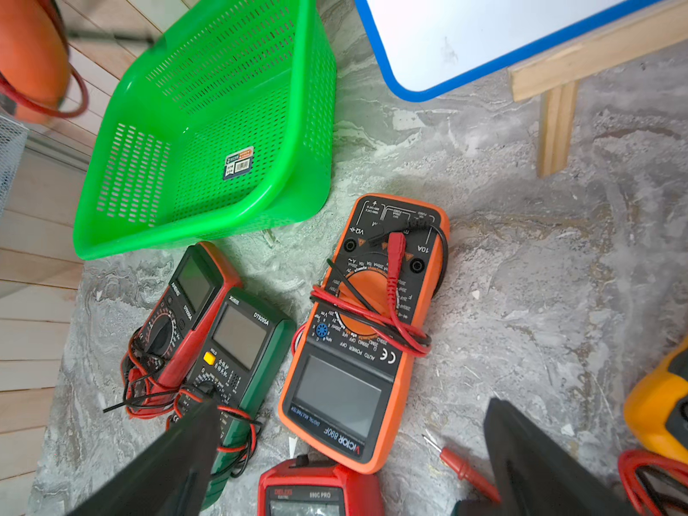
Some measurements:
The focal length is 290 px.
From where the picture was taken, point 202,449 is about 3.2 inches away.
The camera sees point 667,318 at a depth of 6.1 inches.
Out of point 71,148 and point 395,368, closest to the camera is point 395,368.
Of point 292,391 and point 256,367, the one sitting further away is point 256,367.
